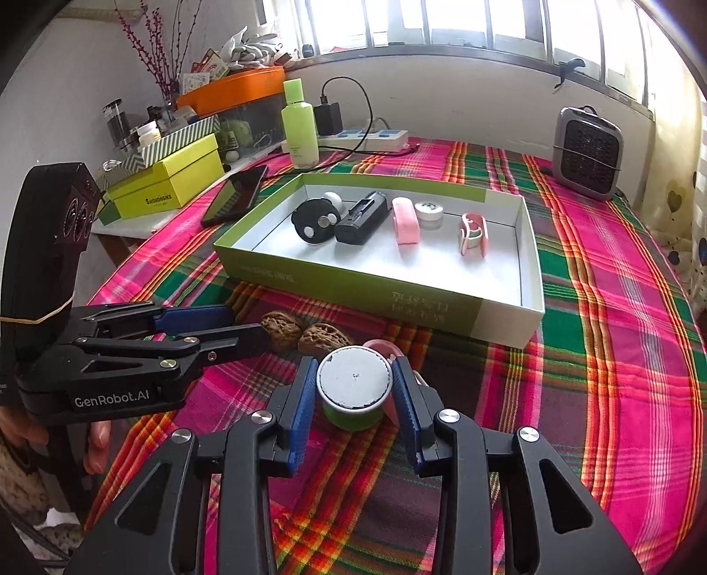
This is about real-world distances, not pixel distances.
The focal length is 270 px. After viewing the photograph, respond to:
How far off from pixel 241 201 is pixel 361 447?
0.33 m

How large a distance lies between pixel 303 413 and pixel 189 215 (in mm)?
403

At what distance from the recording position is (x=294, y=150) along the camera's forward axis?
388mm

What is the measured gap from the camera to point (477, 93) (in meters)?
0.42

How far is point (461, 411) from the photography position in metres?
0.13

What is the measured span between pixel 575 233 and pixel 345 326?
0.877ft

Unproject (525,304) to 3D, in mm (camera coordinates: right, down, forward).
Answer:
(120, 5, 160)

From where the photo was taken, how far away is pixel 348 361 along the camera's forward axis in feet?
0.40

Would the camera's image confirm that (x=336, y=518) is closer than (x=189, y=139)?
Yes

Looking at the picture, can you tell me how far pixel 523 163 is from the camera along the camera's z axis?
0.37 metres

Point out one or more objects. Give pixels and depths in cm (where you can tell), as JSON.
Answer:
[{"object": "pink clip", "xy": [382, 346]}, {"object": "small round jar", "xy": [354, 419], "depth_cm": 11.6}, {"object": "yellow box", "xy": [172, 181], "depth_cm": 36.6}]

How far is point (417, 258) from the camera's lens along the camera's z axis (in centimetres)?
21.4

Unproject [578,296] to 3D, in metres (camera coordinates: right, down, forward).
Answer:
(0.183, -0.001, 0.162)

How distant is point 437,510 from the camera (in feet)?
0.31

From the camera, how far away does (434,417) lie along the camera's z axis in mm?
78

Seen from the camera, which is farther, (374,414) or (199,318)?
(199,318)

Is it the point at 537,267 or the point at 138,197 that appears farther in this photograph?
the point at 138,197

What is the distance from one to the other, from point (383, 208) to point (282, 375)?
0.18m
